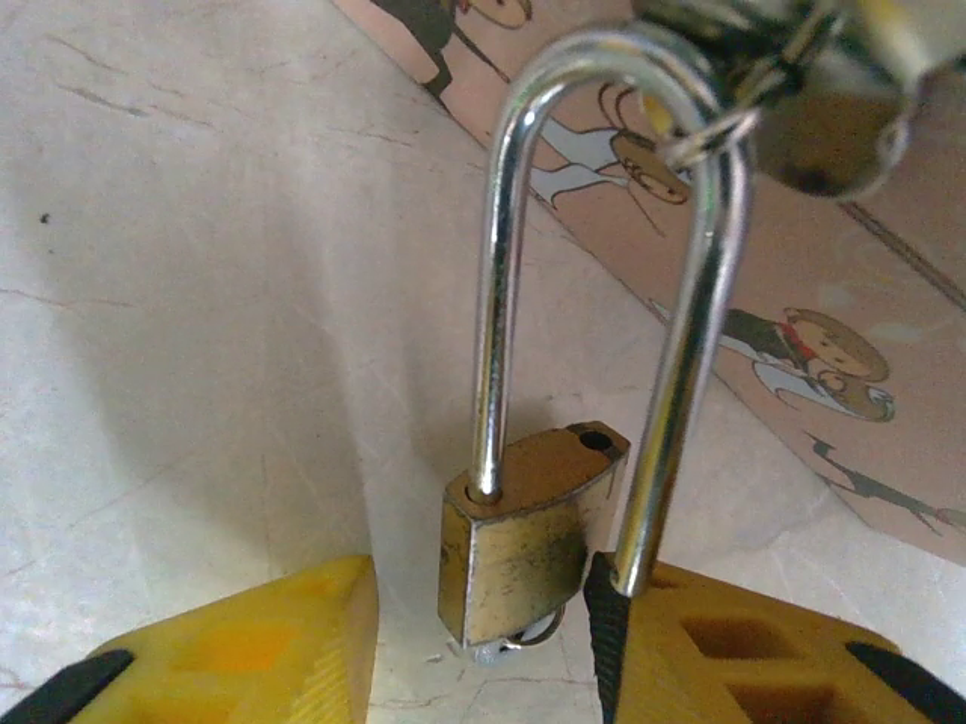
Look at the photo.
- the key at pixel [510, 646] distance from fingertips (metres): 0.010
